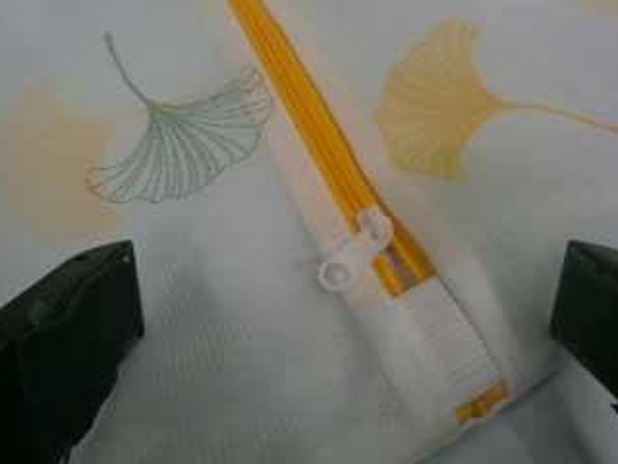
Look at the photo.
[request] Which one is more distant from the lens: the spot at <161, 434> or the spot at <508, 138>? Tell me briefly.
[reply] It would be the spot at <508, 138>.
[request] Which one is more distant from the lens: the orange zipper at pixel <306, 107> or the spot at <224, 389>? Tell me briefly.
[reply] It would be the orange zipper at pixel <306, 107>.
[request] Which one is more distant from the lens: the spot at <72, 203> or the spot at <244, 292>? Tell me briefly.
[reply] It would be the spot at <72, 203>.
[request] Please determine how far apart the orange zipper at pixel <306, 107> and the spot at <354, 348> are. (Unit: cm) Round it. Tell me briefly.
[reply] About 7 centimeters, straight-line.
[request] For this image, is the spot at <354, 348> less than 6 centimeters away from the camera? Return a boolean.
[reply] False
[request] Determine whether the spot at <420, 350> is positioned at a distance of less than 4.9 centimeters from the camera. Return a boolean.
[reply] False
